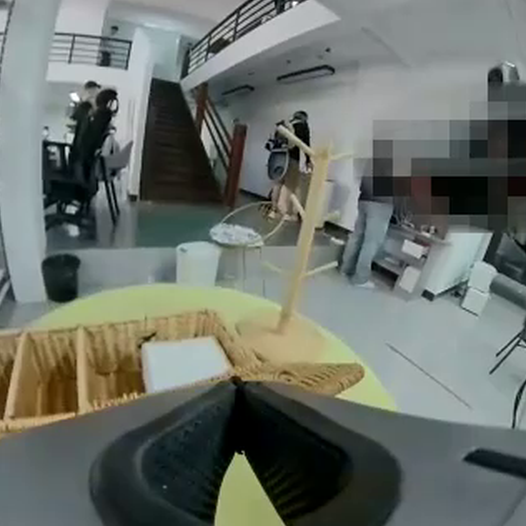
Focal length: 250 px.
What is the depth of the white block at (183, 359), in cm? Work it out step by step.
Actual size ≈ 9.7 cm
Edge pixels: (142, 368), (224, 352)
Apparent size = √((224 − 142)² + (368 − 352)²) = 84 px
Distance from the camera = focal length × actual size ÷ apparent size = 250 × 9.7 ÷ 84 = 28.9 cm
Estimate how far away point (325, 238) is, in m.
3.045
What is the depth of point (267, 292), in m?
2.173
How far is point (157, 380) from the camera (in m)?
0.243
